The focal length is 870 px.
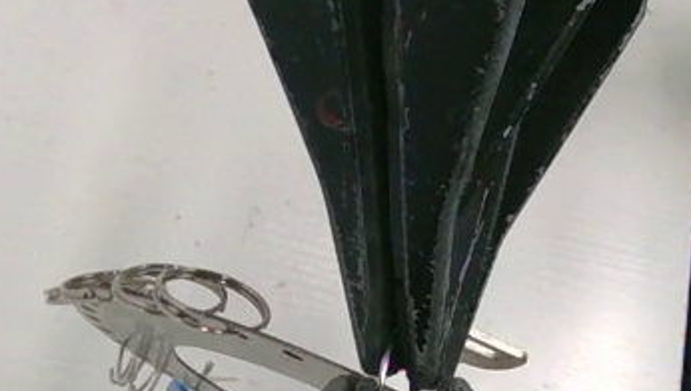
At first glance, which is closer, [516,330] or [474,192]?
[474,192]

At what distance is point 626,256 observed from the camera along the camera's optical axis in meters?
0.462

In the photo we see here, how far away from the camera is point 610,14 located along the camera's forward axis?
0.480 feet

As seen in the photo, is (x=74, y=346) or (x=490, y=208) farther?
(x=74, y=346)

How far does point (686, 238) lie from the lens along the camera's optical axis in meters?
0.469

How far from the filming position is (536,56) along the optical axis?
0.134m

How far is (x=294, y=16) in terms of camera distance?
0.375ft

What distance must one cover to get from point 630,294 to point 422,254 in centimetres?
35.7

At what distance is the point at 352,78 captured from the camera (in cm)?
11.6

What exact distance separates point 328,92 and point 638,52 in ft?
1.438

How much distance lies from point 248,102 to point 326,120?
1.181 ft

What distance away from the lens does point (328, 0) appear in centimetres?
11.0

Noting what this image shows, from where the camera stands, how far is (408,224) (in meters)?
0.125

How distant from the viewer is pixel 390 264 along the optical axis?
133 mm

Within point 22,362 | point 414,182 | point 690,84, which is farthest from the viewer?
point 690,84

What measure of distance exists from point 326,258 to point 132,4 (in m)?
0.178

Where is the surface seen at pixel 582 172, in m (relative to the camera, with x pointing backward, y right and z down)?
(-0.479, 0.132, -0.013)

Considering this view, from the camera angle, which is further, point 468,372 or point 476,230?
point 468,372

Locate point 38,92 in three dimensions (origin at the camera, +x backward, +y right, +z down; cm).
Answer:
(-46.9, -15.7, -5.2)

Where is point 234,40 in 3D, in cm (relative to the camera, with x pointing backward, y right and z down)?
(-49.1, -5.9, -8.3)

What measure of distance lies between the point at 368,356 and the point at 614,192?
0.364m

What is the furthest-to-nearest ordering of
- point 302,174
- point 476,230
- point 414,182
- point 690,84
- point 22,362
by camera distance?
point 690,84 → point 302,174 → point 22,362 → point 476,230 → point 414,182

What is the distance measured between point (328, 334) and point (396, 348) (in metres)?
0.292
